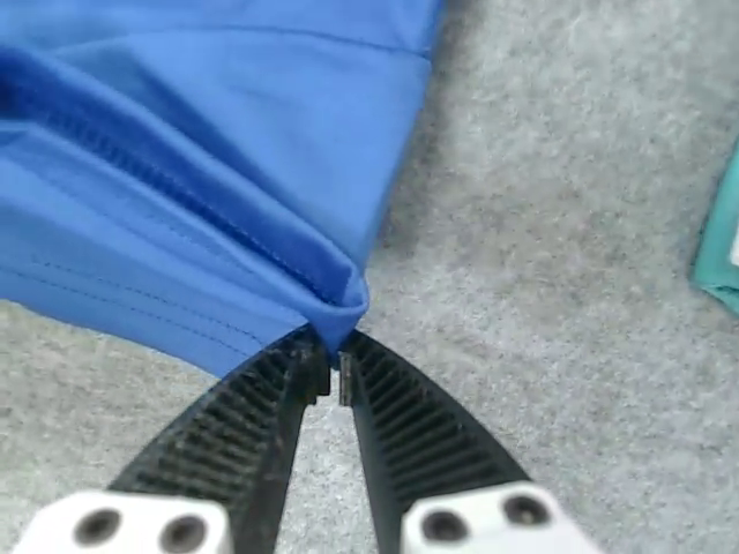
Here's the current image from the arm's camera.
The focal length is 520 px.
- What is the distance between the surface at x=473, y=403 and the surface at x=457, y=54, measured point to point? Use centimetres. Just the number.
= 10.8
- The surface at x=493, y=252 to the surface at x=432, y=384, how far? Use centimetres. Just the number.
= 6.0
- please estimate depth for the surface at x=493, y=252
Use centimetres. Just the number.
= 15.4
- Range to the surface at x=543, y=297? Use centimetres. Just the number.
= 15.9
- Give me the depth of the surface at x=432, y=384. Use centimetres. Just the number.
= 10.8
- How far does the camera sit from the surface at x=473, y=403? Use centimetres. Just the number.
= 17.5
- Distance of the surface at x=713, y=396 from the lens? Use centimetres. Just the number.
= 16.8
